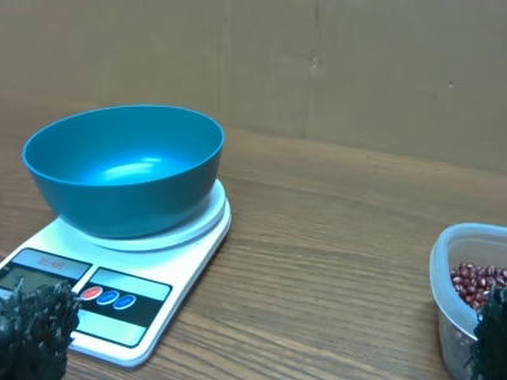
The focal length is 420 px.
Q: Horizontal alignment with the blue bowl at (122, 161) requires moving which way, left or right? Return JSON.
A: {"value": "left"}
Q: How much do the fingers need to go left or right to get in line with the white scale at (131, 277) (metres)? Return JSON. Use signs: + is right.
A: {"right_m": -0.119}
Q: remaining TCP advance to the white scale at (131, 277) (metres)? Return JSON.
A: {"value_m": 0.187}
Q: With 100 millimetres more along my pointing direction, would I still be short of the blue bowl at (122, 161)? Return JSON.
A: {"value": true}
